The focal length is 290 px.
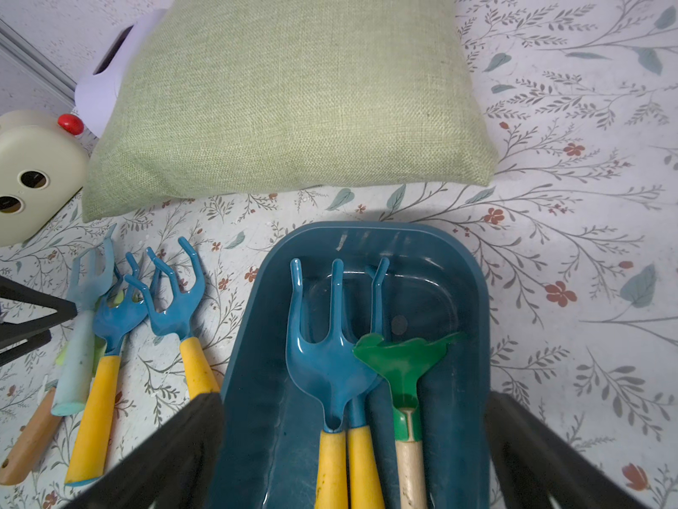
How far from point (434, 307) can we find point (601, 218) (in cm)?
14.6

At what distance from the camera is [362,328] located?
0.241 m

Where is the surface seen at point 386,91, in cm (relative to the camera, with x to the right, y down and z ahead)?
(3.5, -10.9, 20.1)

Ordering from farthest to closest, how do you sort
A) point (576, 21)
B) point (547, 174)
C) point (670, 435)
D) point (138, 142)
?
point (576, 21) → point (138, 142) → point (547, 174) → point (670, 435)

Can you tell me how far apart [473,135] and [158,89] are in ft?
0.883

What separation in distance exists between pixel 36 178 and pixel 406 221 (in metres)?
0.565

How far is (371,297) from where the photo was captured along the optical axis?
248mm

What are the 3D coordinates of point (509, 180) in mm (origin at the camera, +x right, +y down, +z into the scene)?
(157, -64, 252)

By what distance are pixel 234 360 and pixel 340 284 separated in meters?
0.090

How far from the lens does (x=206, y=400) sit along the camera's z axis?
91 mm

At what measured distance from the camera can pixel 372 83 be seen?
0.668 ft

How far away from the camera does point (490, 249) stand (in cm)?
23.5

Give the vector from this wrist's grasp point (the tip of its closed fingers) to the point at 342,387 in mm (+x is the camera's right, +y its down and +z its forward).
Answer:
(-3, 39, 109)

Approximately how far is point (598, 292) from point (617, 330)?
26 mm

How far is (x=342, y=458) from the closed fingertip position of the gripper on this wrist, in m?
0.121

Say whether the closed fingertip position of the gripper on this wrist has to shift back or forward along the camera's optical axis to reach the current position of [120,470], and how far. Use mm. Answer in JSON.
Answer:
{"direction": "back", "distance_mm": 31}

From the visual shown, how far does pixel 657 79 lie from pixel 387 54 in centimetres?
25.4

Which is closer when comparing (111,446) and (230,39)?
(230,39)

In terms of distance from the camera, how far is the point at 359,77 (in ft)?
0.674

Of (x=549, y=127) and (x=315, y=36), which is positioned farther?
(x=549, y=127)

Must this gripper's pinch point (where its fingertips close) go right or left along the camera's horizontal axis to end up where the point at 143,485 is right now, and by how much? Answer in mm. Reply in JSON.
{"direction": "left", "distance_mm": 48}

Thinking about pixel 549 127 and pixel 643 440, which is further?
pixel 549 127

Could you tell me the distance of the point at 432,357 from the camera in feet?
0.657

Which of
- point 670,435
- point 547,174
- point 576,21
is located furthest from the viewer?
point 576,21

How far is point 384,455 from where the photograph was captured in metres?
0.205

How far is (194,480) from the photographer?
8.5 centimetres

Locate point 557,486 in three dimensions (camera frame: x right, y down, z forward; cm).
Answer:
(5.0, 4.9, 6.3)
